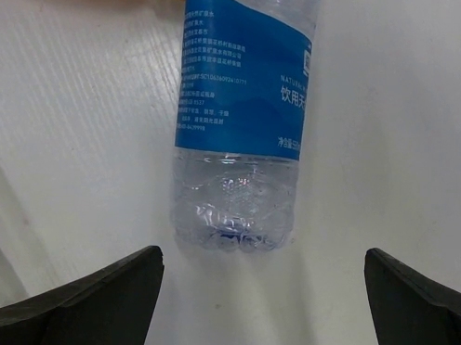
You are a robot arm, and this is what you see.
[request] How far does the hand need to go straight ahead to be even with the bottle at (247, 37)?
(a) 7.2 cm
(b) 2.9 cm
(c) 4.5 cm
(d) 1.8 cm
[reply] a
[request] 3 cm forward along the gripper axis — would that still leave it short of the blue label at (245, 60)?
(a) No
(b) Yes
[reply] b
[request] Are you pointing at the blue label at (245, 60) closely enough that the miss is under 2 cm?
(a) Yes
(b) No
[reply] b
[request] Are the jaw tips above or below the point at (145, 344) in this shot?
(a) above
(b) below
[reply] a
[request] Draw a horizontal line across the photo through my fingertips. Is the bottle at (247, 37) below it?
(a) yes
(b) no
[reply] b
